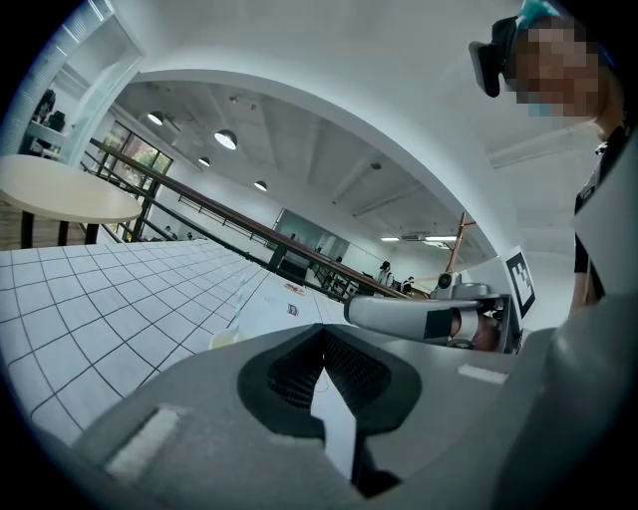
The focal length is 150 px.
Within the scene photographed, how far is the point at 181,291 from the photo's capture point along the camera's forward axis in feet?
0.980

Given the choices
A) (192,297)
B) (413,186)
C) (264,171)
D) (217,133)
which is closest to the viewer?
(192,297)

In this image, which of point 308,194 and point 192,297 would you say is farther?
point 308,194

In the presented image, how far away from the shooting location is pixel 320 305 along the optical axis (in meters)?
0.773

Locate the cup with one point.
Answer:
(224, 338)

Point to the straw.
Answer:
(237, 312)

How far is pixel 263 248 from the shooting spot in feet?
19.737

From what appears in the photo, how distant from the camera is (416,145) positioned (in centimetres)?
109.1

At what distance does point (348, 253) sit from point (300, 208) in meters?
2.430

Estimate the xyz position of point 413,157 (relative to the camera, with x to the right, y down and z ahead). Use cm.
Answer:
(82.0, -84.7, 108.7)

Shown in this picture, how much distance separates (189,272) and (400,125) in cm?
184.1

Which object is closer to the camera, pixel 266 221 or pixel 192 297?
pixel 192 297

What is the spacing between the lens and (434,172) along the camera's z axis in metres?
1.125

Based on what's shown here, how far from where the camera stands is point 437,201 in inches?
116.78

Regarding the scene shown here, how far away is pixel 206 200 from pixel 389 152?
5.168 ft

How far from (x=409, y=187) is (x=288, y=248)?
11.598ft

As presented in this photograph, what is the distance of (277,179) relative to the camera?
5.261m

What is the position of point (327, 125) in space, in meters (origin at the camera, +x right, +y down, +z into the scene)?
(0.140, -2.706, 2.620)

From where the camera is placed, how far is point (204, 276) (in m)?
0.430
